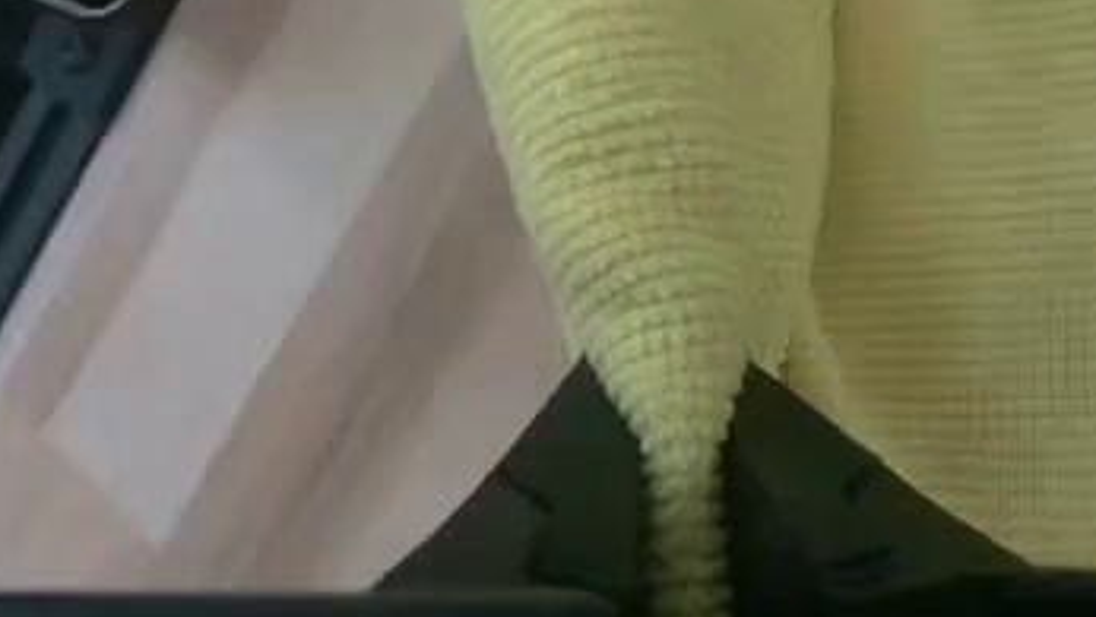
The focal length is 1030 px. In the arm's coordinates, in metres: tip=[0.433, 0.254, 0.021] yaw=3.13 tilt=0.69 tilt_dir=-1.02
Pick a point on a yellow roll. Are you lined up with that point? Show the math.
Yellow roll: at (679, 374)
Spot straight below the gripper: (703, 387)
Gap right in the picture: about 0.011 m (measured in the arm's xy plane; from this camera angle, the point appears left of the landing spot)
Gap up in the picture: about -0.001 m
Picture right, in the arm's axes = (cos(yaw), sin(yaw)) = (cos(3.13), sin(3.13)) = (-1.000, 0.012)
Picture up, in the arm's axes = (-sin(yaw), cos(yaw)) = (-0.012, -1.000)
Move = gap right * picture right + gap up * picture up = 0.011 * (-1.000, 0.012) + (-0.001) * (-0.012, -1.000) = (-0.011, 0.001) m
Target = tip + move = (0.433, 0.254) + (-0.011, 0.001) = (0.422, 0.255) m
Length of the move = sqrt((-0.011)^2 + 0.001^2) = 0.011 m
Lined up (within 0.02 m)? 0.011 < 0.02, so yes
